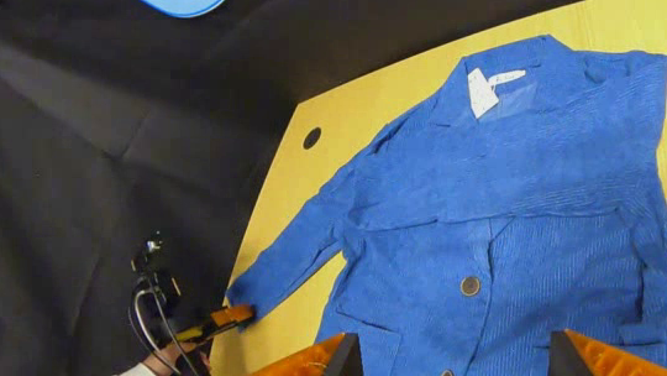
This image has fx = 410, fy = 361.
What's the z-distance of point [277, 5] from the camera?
Roughly 595 mm from the viewpoint.
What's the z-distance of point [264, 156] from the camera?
Roughly 1075 mm from the viewpoint.
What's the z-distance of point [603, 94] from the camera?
Roughly 336 mm from the viewpoint.
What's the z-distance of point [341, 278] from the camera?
Roughly 519 mm from the viewpoint.
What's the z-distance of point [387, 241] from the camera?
Roughly 483 mm from the viewpoint.
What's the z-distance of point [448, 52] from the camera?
Roughly 618 mm from the viewpoint.
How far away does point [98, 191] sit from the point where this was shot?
Point [98, 191] sits about 914 mm away.
